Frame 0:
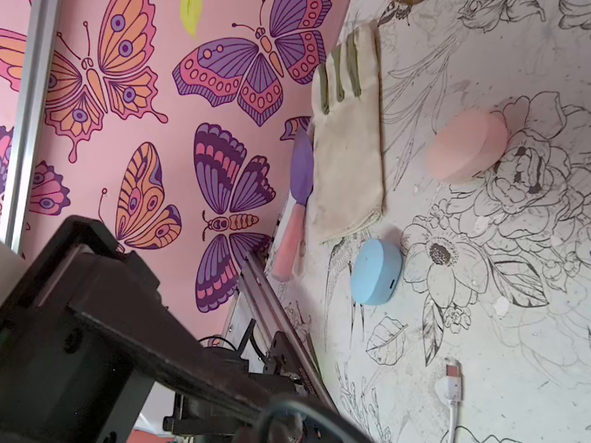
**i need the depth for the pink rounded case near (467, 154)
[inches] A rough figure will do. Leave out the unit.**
12

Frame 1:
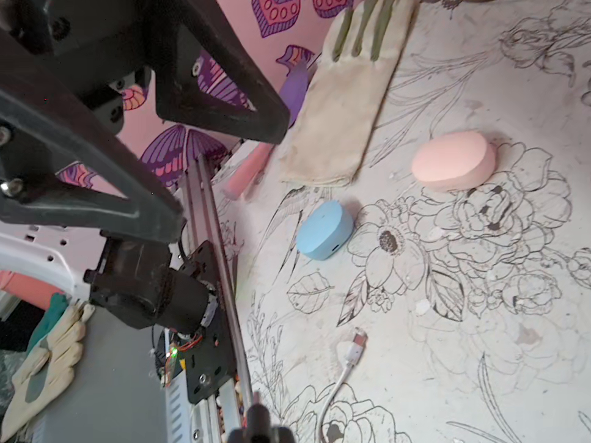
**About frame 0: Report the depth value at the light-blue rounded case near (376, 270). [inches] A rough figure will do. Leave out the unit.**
14

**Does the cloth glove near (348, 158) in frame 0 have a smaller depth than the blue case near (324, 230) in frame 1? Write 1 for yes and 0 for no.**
0

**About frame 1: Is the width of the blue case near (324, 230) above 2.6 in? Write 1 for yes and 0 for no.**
0

